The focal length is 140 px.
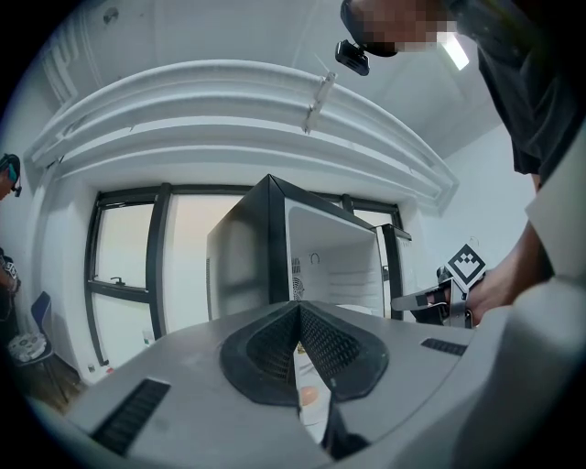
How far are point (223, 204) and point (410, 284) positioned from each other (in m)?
1.312

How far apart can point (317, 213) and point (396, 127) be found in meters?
1.164

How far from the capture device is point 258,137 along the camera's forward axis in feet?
2.831

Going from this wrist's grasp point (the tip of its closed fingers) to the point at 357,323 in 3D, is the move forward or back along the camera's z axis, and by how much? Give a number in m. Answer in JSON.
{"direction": "back", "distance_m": 0.040}

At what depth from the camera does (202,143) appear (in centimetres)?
76.5

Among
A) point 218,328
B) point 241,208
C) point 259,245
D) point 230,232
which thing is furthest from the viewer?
point 230,232

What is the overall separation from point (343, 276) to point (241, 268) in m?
0.396

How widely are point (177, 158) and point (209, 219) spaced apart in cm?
50.8

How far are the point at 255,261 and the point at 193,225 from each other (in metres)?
1.092

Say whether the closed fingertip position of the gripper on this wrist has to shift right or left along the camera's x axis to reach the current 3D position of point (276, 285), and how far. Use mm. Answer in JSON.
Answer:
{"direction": "left", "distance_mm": 26}

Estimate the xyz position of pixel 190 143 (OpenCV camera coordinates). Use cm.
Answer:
(-73.8, -64.3, 73.4)

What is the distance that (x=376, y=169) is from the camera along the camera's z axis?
1241 mm

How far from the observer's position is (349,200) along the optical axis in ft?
4.466

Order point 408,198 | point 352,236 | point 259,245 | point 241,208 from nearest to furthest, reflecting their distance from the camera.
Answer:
point 259,245 → point 241,208 → point 352,236 → point 408,198

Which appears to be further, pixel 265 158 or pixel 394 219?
pixel 394 219

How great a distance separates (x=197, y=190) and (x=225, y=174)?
29.5 centimetres

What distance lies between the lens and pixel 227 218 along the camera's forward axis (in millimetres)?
227

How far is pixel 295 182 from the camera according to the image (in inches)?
43.95

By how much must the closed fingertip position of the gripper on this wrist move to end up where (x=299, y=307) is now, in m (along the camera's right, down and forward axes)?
(-0.005, 0.003, -0.010)

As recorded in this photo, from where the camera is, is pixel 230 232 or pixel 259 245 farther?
pixel 230 232

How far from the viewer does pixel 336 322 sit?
7.3cm

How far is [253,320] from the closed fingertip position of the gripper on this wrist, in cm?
4.8

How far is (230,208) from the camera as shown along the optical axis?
1047 mm

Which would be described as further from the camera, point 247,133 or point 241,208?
point 247,133

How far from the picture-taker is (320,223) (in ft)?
0.758

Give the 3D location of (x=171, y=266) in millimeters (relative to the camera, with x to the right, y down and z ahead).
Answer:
(-920, 237, 814)

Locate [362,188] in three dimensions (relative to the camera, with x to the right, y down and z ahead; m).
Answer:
(0.657, -0.455, 1.253)
